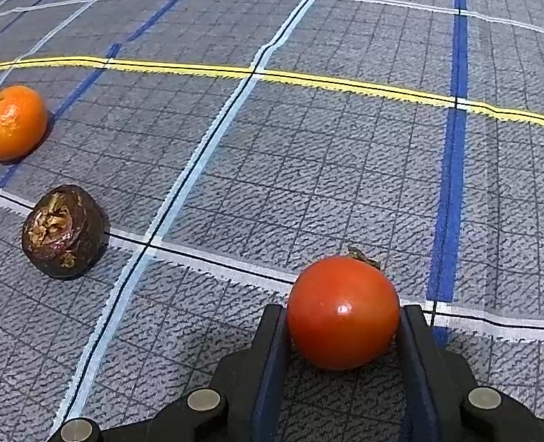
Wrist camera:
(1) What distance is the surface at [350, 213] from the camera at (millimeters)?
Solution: approximately 155mm
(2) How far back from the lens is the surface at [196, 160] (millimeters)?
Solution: approximately 183mm
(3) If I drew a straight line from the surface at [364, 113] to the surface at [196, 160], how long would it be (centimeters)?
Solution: approximately 7.8cm
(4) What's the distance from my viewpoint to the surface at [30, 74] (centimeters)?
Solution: approximately 26.3cm
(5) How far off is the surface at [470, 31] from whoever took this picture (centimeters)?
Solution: approximately 22.7cm
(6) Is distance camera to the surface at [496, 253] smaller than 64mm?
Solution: no
